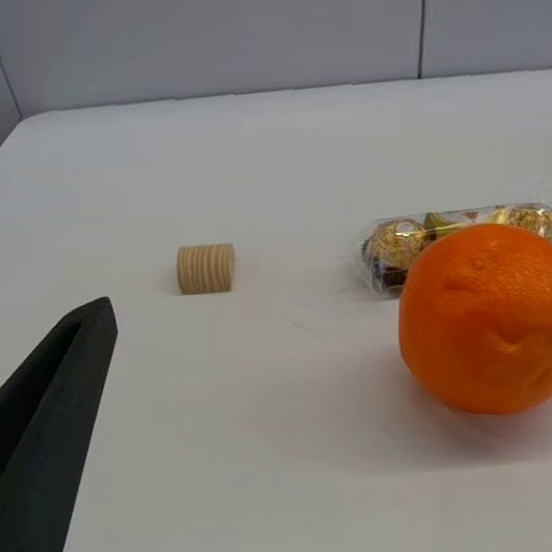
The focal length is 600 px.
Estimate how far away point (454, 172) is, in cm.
43.2
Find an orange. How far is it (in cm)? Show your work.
Pixel: (491, 287)
Edges: (476, 412), (500, 225)
Span in pixels = √((500 - 476)² + (412 - 225)²) = 189 px
True span ≈ 7.4 cm
Depth = focal length · true span / span in pixels = 600 · 7.4 / 189 = 23.5 cm
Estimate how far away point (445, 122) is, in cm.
50.2
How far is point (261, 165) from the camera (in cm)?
46.6
